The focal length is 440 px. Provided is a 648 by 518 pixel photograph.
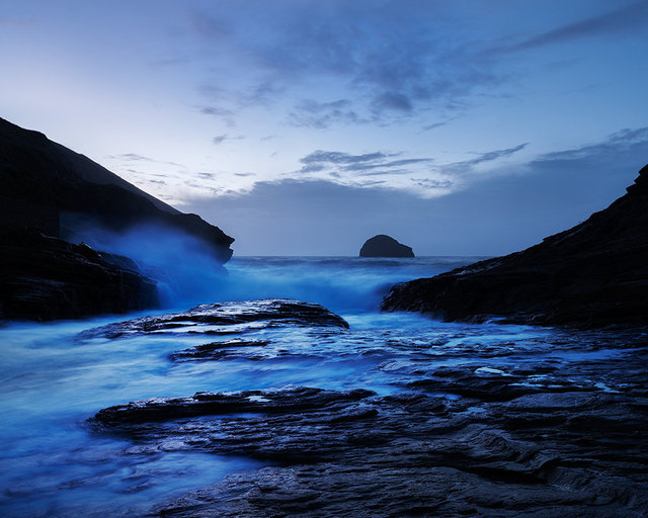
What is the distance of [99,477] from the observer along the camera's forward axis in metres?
3.12

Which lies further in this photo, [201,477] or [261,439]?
[261,439]

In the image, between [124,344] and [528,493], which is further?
[124,344]

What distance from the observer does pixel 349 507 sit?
7.50ft

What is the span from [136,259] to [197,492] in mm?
25259

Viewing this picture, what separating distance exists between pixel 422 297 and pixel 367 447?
1335 cm

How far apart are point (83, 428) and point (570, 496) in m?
4.26

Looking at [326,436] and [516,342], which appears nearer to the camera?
[326,436]

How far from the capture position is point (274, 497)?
2467 millimetres

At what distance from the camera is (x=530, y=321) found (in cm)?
1100

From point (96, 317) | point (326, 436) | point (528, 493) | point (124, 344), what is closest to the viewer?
point (528, 493)

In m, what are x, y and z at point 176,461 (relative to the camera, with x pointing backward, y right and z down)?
(-3.25, -1.09, 1.51)

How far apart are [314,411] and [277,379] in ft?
5.69

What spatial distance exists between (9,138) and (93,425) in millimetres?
19903

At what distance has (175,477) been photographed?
9.83 feet

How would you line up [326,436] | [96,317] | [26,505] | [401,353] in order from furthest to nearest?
1. [96,317]
2. [401,353]
3. [326,436]
4. [26,505]

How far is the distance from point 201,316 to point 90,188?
692 inches

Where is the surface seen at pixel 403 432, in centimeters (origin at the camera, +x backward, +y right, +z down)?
(-347, 63, 138)

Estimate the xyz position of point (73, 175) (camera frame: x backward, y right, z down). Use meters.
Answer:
(-23.30, -13.34, -4.45)

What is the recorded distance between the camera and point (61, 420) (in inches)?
186

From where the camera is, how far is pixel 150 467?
317cm

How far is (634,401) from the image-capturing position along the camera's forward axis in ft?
12.4

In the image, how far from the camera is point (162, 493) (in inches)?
109
